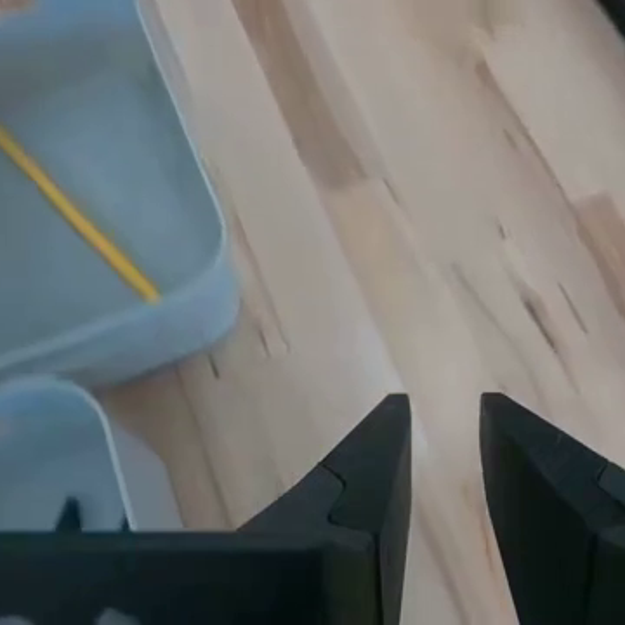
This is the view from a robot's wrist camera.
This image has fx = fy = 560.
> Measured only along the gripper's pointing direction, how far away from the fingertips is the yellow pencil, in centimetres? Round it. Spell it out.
Eighteen centimetres
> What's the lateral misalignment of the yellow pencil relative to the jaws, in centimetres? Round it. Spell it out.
Sixteen centimetres left
